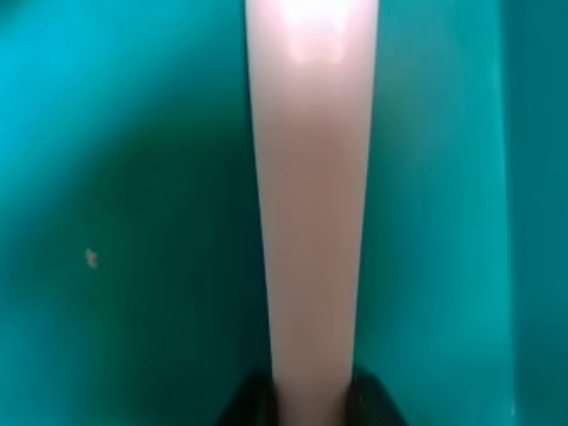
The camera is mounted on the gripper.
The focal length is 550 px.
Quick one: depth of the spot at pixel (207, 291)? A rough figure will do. 98 mm.
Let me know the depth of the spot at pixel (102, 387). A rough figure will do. 100 mm.
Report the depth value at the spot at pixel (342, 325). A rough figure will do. 95 mm.
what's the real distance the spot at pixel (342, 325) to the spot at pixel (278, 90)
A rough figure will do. 42 mm.
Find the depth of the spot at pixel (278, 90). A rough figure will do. 93 mm.
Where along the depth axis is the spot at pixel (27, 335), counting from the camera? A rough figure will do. 100 mm.
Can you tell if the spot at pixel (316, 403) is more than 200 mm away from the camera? No.
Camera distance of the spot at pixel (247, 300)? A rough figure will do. 98 mm.
